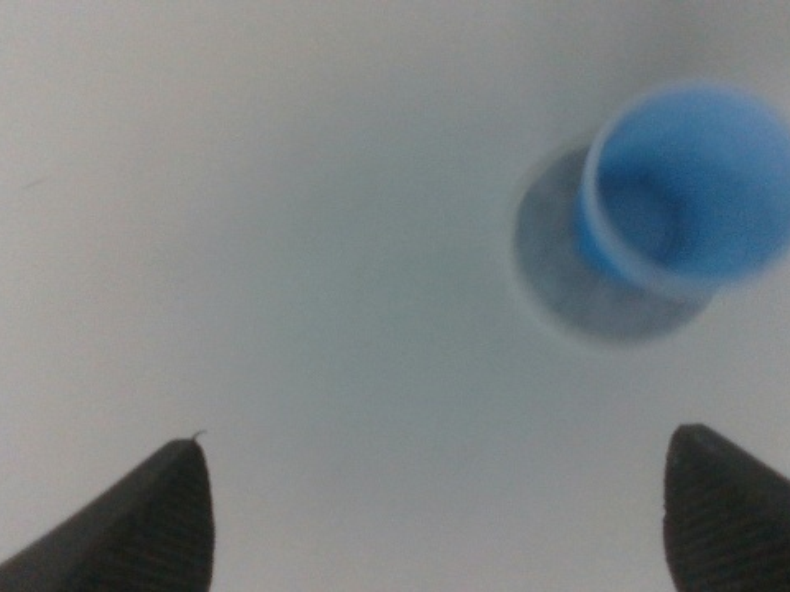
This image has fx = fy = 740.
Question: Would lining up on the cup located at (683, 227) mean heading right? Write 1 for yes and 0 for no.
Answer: 1

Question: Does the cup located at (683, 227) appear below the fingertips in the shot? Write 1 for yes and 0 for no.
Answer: 0

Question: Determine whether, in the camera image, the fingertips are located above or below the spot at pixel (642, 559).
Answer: above

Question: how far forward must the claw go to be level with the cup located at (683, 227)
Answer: roughly 7.6 in

